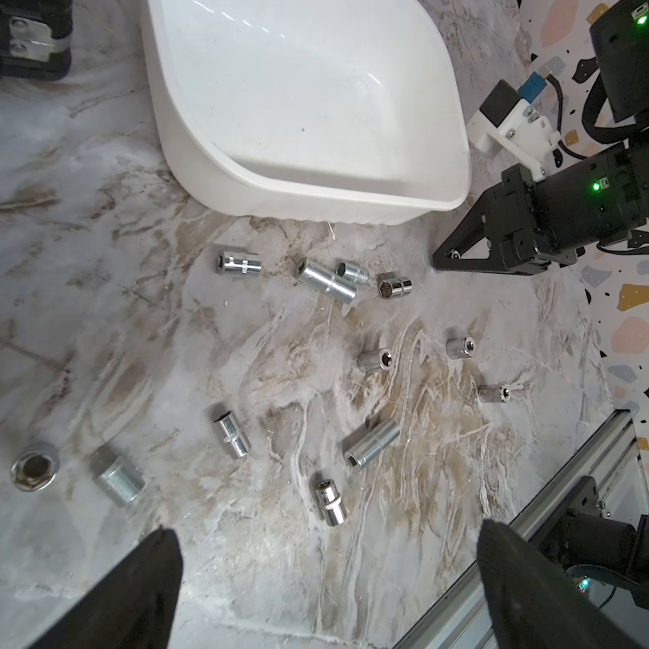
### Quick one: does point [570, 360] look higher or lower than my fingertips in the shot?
Point [570, 360] is higher in the shot.

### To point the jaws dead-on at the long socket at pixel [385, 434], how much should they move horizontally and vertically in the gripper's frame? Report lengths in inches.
The sideways and vertical offset from the gripper's axis to the long socket at pixel [385, 434] is 1.7 in right and 4.0 in down.

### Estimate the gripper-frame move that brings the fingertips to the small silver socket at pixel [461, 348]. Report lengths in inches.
The gripper should go 4.9 in right, 3.1 in down and 9.7 in forward.

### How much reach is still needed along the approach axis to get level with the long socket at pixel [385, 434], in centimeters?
15.7 cm from the fingertips.

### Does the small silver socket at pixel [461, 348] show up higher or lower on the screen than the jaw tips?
In the camera image, the small silver socket at pixel [461, 348] appears higher than the jaw tips.

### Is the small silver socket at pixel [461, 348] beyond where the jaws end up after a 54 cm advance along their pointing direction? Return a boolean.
false

